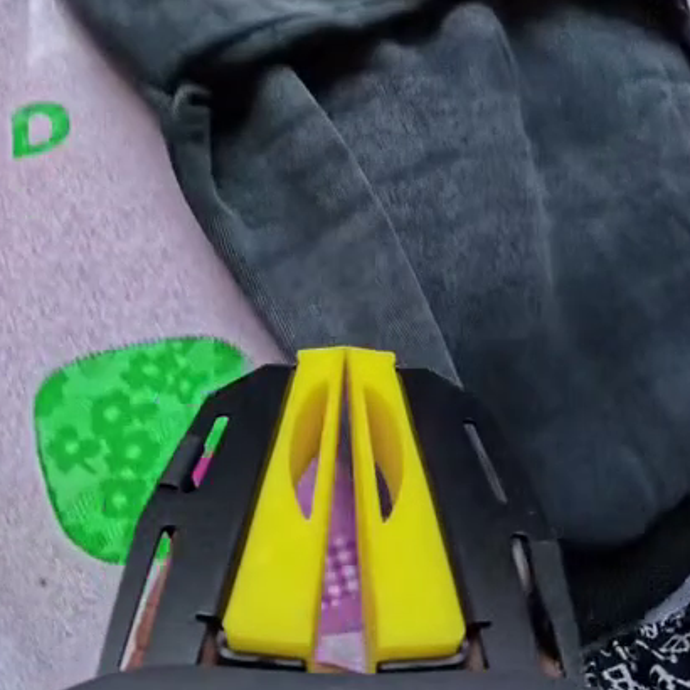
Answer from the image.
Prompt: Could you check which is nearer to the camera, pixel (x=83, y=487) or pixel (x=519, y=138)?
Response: pixel (x=83, y=487)

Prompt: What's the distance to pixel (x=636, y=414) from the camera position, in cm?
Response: 26.4

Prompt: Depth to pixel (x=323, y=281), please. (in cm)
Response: 23.7

